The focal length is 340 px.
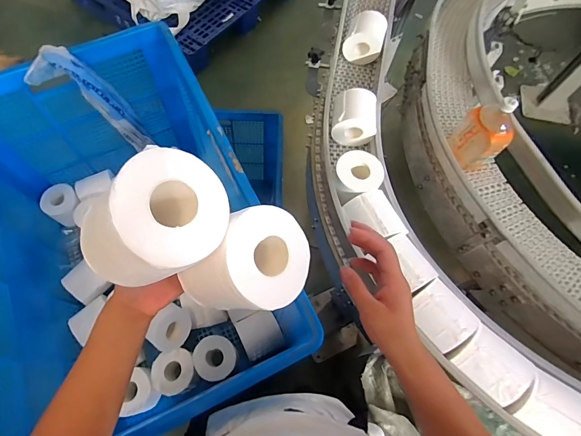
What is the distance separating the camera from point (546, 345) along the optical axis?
35.78 inches

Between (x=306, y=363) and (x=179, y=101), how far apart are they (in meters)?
1.140

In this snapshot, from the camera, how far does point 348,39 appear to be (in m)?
1.018

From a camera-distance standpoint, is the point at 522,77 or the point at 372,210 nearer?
the point at 372,210

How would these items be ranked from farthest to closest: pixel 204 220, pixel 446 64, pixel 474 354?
pixel 446 64 > pixel 474 354 > pixel 204 220

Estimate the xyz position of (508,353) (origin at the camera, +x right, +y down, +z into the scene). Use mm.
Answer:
(389, 243, 679)

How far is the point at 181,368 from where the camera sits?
83.8 cm

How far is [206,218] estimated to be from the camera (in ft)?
0.978

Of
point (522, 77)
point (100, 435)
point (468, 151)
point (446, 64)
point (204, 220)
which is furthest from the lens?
point (522, 77)

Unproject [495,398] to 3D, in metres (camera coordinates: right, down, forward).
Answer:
(0.350, 0.313, 0.650)

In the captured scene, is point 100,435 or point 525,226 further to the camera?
point 525,226

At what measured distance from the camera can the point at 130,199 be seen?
0.254 m

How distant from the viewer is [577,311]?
2.519ft

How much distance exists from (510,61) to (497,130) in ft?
5.880

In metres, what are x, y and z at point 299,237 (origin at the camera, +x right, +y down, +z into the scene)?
(0.007, 0.021, 0.376)

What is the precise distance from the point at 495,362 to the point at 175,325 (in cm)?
69.0

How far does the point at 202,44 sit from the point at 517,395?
2109 millimetres

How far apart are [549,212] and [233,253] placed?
0.981m

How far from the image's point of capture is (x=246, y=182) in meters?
0.613

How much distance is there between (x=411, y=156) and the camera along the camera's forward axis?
106.7cm

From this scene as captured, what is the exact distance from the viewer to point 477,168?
97.8cm

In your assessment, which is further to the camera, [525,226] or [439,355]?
[525,226]
